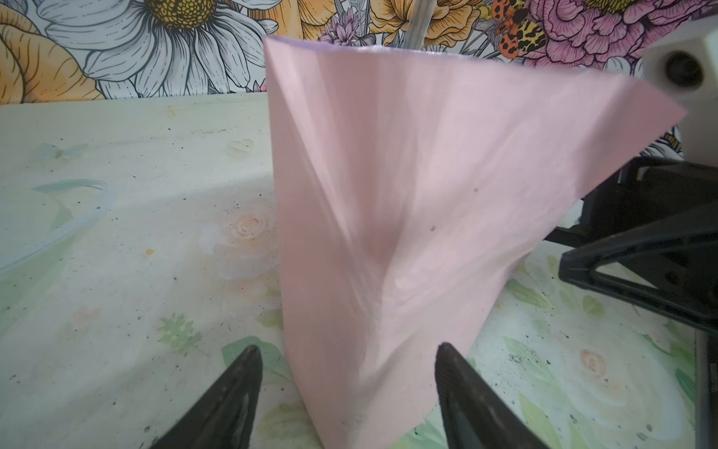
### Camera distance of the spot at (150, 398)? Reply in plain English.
Somewhere near 16.1 centimetres.

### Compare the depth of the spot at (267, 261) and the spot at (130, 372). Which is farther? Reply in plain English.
The spot at (267, 261) is farther.

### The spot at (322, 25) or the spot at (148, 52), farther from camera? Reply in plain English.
The spot at (322, 25), I'd say.

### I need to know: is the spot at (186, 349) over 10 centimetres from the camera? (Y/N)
Y

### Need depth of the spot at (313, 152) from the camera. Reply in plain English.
It's 7.4 centimetres away.

